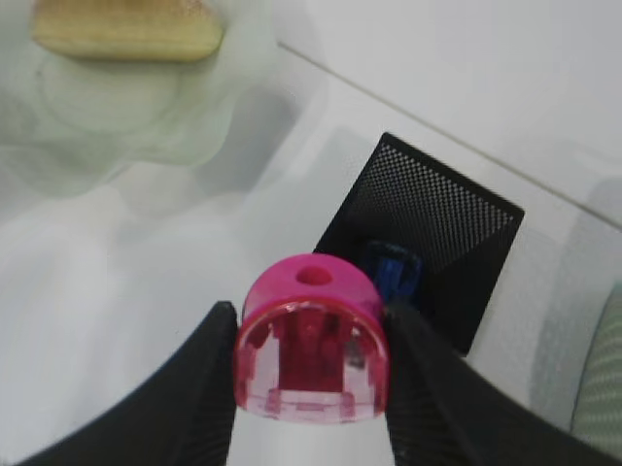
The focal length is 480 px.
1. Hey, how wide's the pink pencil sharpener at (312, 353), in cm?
My estimate is 3.2 centimetres.
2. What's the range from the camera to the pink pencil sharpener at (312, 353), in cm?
It's 10.7 centimetres away.
